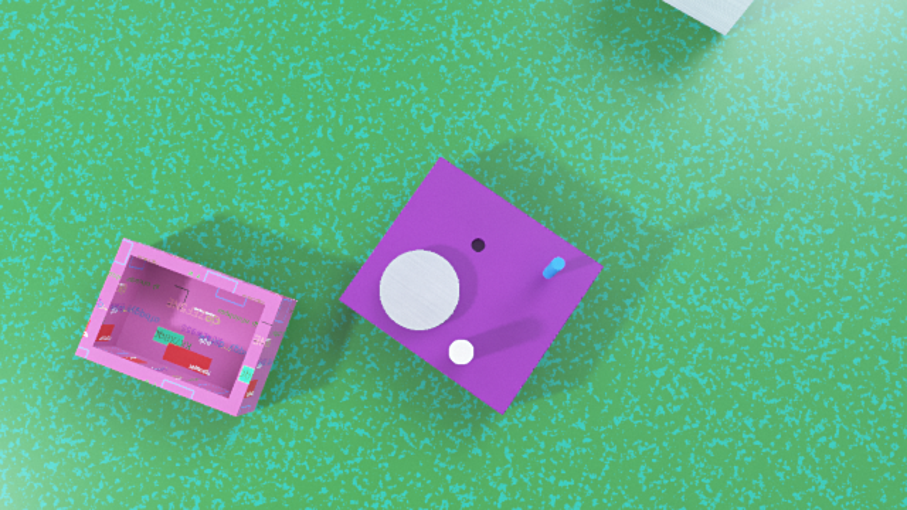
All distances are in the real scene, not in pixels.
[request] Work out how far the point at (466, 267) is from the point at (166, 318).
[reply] ~16.6 cm
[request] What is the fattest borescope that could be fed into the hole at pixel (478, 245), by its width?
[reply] ~0.7 cm
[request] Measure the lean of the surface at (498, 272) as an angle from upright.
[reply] ~90°
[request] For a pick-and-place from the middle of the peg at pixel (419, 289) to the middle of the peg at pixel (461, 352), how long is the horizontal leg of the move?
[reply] ~3.7 cm
